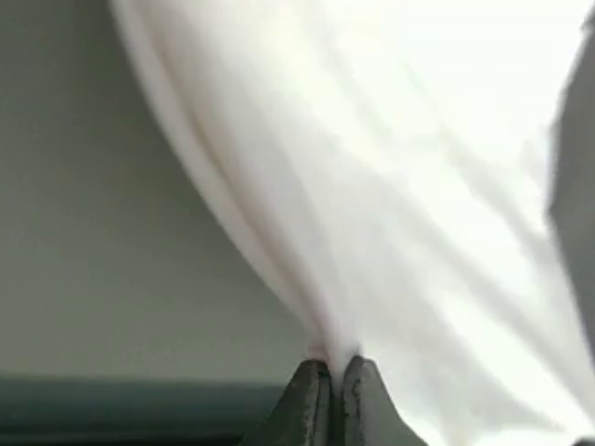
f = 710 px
Q: Find the white cloth. Give the pixel, then the depth in centimetres. Write "None" for anything that's not in the picture.
A: column 377, row 121, 25.9 cm
